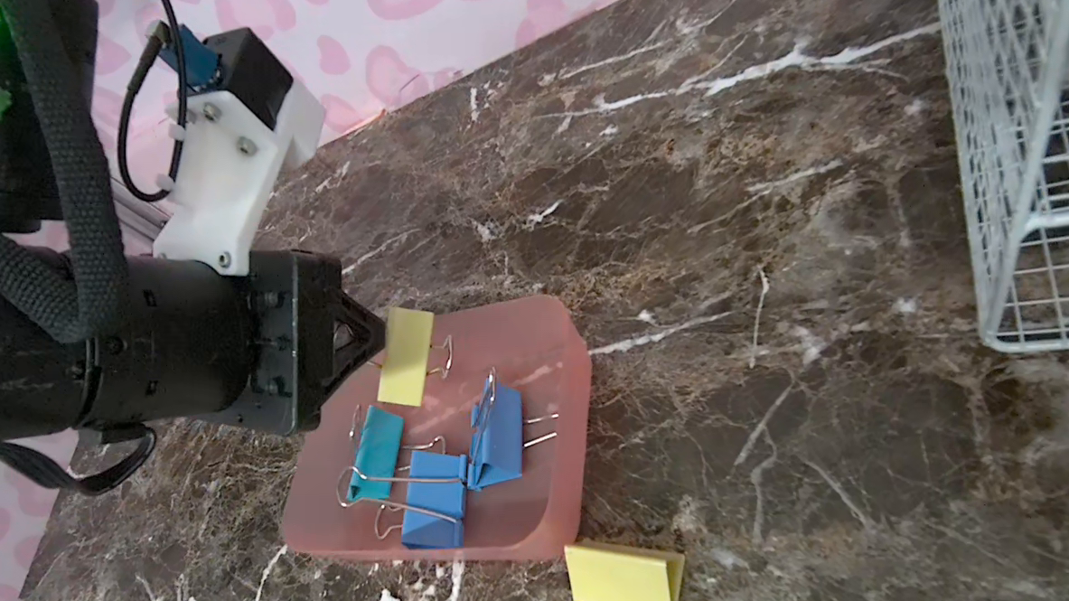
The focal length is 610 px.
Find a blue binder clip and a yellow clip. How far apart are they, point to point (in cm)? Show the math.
Blue binder clip: at (497, 415), depth ≈ 34.4 cm
Yellow clip: at (407, 324), depth ≈ 34.4 cm
Difference across the image ≈ 7.0 cm
Depth difference = 34.4 - 34.4 = 0.0 cm
Distance = sqrt(difference across the image^2 + depth difference^2) = sqrt(7.0^2 + 0.0^2) = 7.0 cm
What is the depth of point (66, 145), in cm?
15.8
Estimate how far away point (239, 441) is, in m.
0.497
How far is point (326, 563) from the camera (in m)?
0.395
